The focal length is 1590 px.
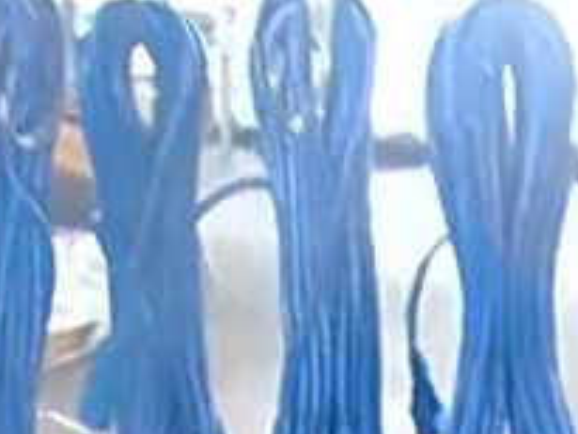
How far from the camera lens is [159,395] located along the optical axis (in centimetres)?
97.5

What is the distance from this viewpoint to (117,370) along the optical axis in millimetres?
977

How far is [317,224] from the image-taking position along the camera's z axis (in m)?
0.951

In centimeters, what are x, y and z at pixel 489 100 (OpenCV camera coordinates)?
(11.2, -6.5, 88.6)

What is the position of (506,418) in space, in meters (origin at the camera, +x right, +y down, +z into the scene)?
(0.128, 0.119, 0.932)

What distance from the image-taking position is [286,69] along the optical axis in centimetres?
92.3

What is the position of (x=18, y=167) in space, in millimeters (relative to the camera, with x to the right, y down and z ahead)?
(-153, -28, 905)

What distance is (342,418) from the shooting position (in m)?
0.966

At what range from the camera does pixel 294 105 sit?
917mm

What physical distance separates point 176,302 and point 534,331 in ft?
0.703

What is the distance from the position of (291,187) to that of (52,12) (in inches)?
7.29

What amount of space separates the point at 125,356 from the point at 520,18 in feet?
1.042

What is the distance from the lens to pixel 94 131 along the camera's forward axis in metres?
0.965

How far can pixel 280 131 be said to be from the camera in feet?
3.039

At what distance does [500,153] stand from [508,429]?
0.533ft

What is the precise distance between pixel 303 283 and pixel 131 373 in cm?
12.2

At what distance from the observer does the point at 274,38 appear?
92.7cm

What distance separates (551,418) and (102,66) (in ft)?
1.098
